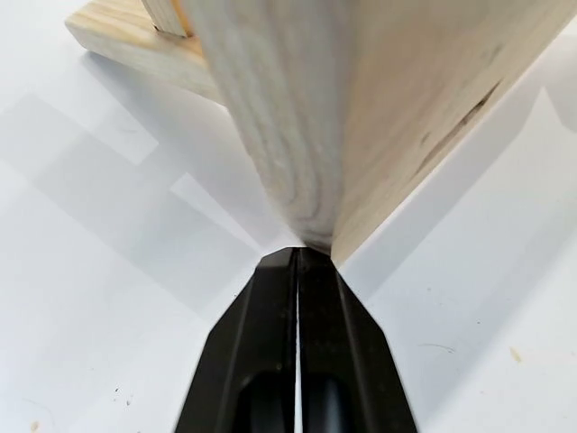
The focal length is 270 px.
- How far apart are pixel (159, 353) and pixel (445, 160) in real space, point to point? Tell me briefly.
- Somewhere around 19.9 cm.
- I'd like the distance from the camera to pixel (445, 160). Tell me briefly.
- About 17.0 cm from the camera.
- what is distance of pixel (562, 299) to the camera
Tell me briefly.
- Around 14.8 cm.
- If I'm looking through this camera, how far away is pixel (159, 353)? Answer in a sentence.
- Its depth is about 14.3 cm.
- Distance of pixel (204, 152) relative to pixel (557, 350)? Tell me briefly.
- 22.9 cm or so.
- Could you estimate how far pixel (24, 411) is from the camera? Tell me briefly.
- 13.9 cm, roughly.
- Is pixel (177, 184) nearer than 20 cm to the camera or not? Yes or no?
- yes
